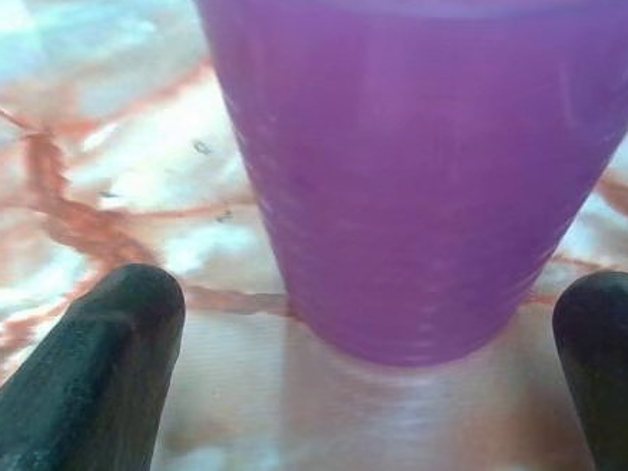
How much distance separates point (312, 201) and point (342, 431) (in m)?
0.053

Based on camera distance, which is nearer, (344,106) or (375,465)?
(344,106)

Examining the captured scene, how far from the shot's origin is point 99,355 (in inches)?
2.74

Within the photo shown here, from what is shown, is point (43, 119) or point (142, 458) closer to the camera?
point (142, 458)

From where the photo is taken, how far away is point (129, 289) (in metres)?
0.086

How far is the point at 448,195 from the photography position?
0.075 m

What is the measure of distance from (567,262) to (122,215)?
0.385ft

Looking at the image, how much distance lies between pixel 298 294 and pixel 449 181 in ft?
0.211

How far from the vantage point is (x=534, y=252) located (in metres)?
0.090

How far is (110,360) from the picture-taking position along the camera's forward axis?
70 millimetres

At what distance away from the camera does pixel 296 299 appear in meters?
0.132

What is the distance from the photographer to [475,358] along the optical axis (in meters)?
0.121

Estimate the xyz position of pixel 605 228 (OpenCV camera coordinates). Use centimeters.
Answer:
(7.4, -0.2, 14.6)

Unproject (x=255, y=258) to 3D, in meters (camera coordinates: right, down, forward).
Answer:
(-0.015, 0.006, 0.147)

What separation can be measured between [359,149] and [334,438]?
6.4 cm

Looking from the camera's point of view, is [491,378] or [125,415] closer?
[125,415]

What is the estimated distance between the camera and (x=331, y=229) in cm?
9.1

